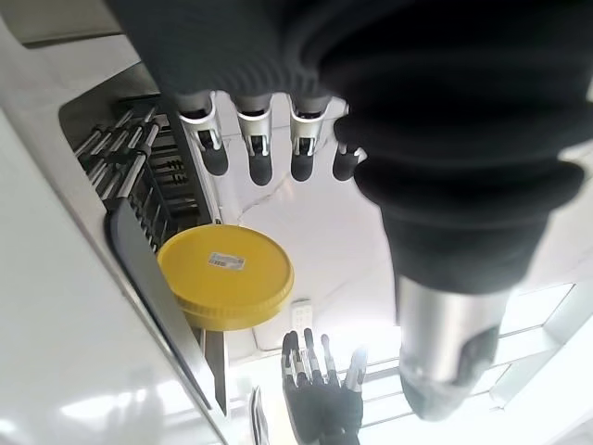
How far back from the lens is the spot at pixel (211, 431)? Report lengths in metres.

About 0.266 m.

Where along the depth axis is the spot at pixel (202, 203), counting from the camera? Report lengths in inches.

Depth: 19.6 in.

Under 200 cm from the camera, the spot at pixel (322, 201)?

yes

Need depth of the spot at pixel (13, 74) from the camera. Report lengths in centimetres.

Approximately 9.9 cm.

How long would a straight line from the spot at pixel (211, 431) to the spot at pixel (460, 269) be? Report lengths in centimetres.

Just about 29.1 cm.

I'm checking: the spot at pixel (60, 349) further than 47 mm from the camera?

yes

